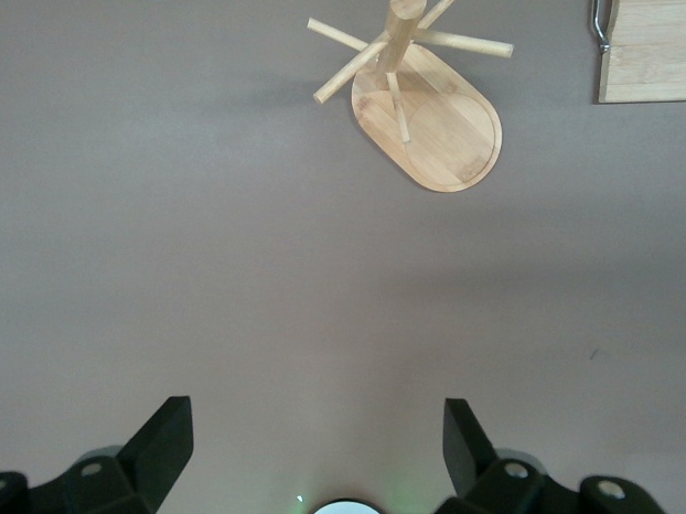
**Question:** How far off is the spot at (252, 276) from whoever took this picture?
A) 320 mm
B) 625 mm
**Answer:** B

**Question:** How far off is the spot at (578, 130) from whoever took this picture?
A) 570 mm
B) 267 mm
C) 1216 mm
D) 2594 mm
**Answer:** A

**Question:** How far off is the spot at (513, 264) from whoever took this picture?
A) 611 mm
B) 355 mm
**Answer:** A

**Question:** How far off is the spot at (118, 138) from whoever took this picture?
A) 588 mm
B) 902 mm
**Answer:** A

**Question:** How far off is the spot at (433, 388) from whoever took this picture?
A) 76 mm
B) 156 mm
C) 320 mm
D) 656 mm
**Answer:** D

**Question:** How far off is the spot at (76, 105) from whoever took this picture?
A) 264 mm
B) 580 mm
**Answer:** B

